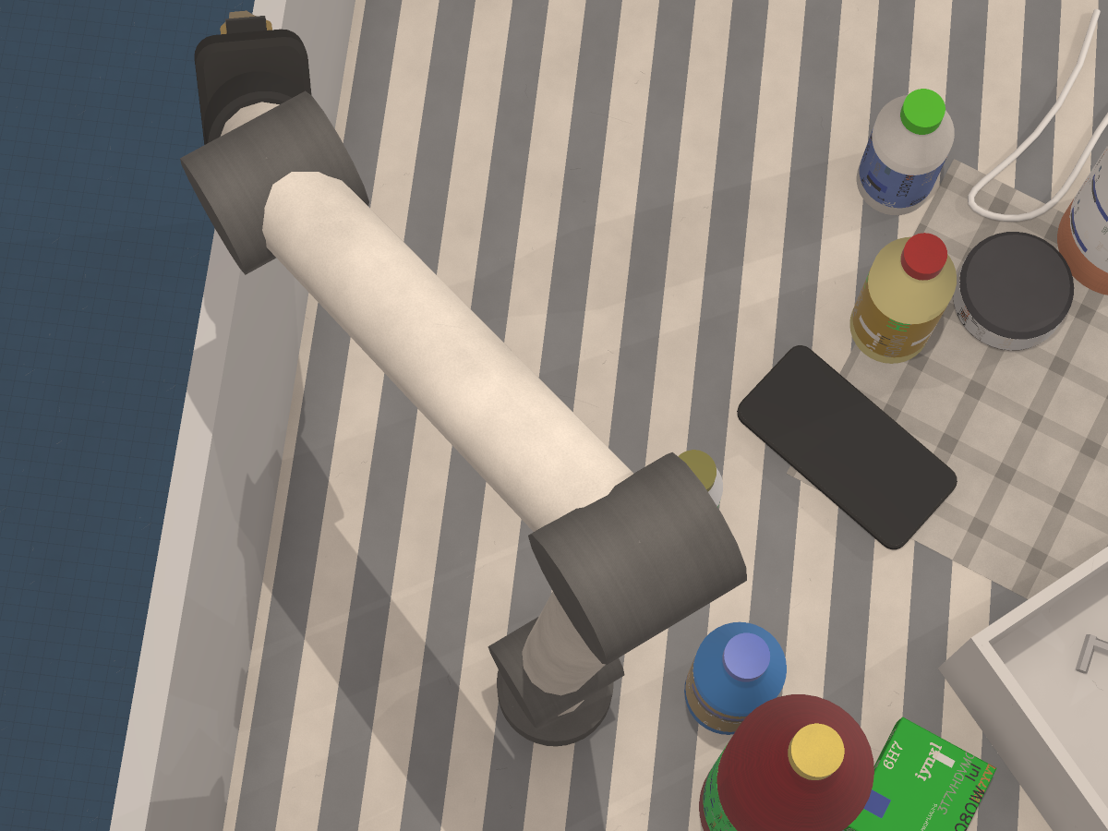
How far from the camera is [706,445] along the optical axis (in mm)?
1551

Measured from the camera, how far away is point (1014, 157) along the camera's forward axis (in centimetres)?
161.3

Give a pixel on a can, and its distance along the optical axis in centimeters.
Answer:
(1013,291), 155.0 centimeters

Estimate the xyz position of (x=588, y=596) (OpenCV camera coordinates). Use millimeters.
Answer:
(14, 72, 831)

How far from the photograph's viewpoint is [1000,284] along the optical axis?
61.07 inches

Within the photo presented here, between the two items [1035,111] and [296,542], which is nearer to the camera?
[296,542]

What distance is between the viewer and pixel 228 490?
133.8cm

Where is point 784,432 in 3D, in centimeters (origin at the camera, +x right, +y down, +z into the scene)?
(17.0, 1.3, 154.6)

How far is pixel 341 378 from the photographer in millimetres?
1564

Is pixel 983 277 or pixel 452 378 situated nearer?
pixel 452 378

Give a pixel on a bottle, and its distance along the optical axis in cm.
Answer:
[789,770], 119.8 cm

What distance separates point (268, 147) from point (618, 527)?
0.879 feet

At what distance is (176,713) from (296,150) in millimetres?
422

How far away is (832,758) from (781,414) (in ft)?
1.38

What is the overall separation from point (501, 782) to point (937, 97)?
57.6cm

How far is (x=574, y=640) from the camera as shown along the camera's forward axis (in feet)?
3.36

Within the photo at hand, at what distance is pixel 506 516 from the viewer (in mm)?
1535

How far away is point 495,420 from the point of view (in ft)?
2.90
